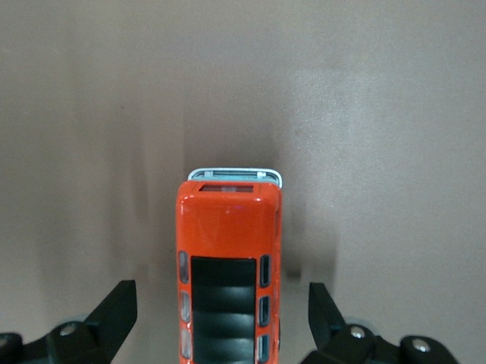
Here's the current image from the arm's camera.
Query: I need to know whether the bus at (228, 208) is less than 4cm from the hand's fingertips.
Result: Nope
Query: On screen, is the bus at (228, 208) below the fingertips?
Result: Nope
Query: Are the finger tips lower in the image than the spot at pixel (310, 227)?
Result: Yep
